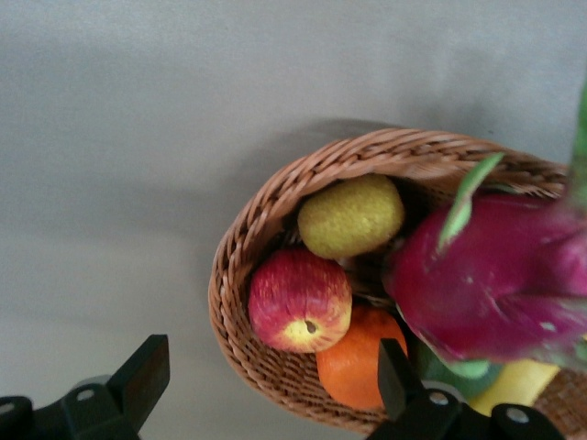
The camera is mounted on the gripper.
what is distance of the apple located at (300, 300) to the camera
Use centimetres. 21.8 centimetres
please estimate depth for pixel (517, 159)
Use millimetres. 192 millimetres
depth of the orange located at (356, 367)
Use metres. 0.244 metres
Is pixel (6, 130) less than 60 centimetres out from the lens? Yes
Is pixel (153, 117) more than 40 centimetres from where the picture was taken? No
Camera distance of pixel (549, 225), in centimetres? 16.2 centimetres
